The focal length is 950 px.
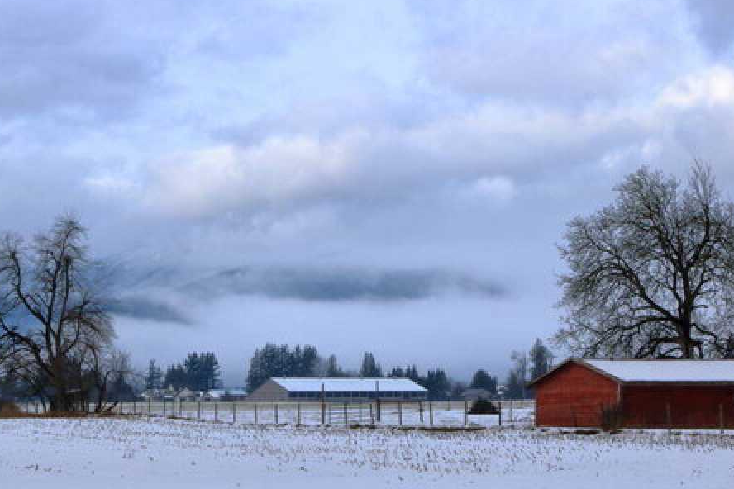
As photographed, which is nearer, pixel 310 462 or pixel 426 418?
pixel 310 462

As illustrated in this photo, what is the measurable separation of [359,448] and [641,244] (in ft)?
112

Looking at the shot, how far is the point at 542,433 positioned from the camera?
132ft

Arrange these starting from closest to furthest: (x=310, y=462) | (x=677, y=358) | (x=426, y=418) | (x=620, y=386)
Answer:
(x=310, y=462) < (x=620, y=386) < (x=677, y=358) < (x=426, y=418)

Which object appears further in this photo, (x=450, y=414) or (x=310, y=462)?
(x=450, y=414)

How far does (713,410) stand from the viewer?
4662 cm

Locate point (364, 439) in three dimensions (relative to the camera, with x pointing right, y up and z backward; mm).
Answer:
(-75, -7507, -36660)

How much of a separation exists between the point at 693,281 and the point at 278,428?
1115 inches

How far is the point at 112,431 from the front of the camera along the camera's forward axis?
40.8 metres

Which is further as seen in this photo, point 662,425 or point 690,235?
point 690,235

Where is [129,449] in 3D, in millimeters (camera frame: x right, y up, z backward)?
(-7144, -6184, -28885)

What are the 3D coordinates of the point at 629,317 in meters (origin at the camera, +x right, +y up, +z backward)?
(16.34, -4.55, -58.68)

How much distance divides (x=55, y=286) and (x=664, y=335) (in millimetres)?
45476

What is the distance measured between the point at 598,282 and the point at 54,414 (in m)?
36.5

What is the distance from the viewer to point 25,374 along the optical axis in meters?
72.8

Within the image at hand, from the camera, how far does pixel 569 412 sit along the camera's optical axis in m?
49.0

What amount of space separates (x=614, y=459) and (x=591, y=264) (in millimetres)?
36150

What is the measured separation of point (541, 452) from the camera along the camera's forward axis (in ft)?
89.6

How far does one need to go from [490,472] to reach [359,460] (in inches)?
194

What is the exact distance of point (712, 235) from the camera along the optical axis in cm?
5834

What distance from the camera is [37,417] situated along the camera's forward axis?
198 feet

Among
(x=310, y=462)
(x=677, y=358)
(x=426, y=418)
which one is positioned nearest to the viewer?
(x=310, y=462)

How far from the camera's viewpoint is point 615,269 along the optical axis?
5931 cm
